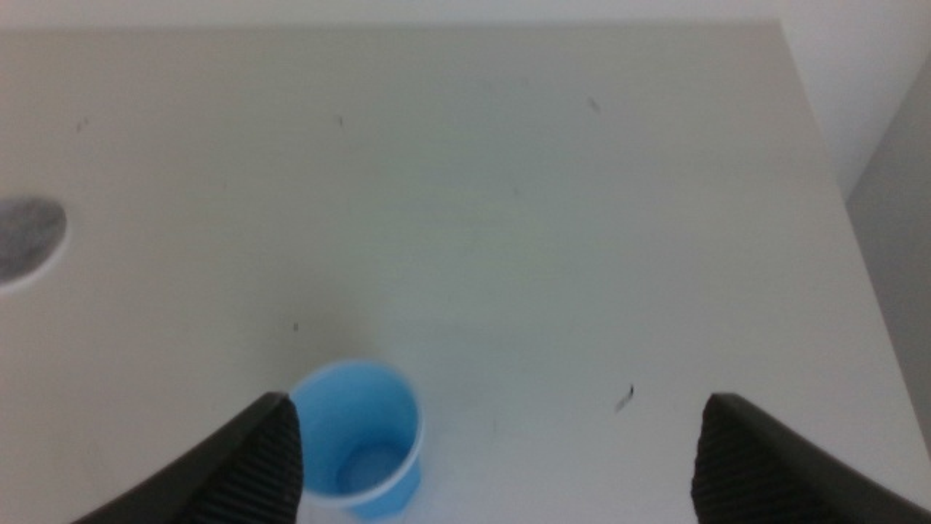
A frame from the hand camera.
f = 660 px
**Please find the distance between the cup and the gripper's fingertips. Report lengths in inches. Digits only.**
9.6

